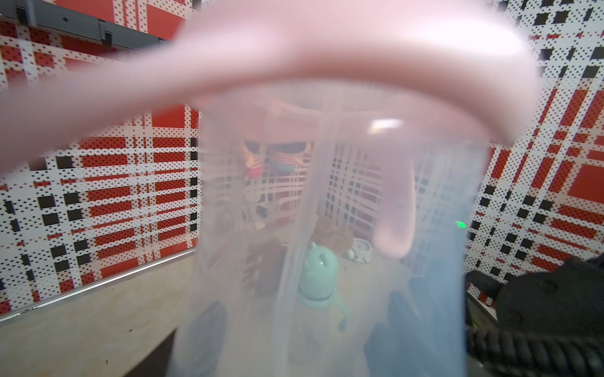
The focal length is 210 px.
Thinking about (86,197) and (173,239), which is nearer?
(86,197)

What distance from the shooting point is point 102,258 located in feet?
1.571

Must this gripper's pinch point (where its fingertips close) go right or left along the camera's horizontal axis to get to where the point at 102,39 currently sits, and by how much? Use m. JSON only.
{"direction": "left", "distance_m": 0.327}

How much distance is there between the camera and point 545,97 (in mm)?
490

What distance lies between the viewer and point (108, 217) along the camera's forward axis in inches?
18.26

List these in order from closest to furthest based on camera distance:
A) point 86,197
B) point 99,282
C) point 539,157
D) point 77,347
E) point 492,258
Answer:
1. point 77,347
2. point 86,197
3. point 99,282
4. point 539,157
5. point 492,258

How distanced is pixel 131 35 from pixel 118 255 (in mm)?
444

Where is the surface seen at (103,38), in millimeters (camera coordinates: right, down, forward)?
(-324, -224, 341)

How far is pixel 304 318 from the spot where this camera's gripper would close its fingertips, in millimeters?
81

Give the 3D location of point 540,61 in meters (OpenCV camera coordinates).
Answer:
(0.538, -0.268, 0.484)

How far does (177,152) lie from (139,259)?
10.71 inches

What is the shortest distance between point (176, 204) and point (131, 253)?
14.5cm

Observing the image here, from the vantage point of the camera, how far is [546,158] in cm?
50.0

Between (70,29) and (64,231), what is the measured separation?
343 millimetres

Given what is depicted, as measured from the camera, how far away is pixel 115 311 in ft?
1.295

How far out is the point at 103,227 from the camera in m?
0.464

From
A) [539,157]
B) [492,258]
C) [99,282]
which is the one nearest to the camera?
[99,282]

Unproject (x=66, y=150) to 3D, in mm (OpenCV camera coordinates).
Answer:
(-432, -61, 384)

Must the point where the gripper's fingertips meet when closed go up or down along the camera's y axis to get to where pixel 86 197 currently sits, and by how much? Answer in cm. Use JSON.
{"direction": "up", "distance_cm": 3.0}

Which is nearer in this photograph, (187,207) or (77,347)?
(77,347)

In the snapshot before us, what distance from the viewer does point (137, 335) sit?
0.364 meters

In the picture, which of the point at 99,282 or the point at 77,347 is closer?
the point at 77,347

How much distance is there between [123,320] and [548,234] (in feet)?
3.091

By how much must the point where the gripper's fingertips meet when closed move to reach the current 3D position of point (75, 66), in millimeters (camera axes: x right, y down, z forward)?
(-387, -240, 262)

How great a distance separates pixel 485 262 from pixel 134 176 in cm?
94.0

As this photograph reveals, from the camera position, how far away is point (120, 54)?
0.390 metres

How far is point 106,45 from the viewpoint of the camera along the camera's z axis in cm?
34.8
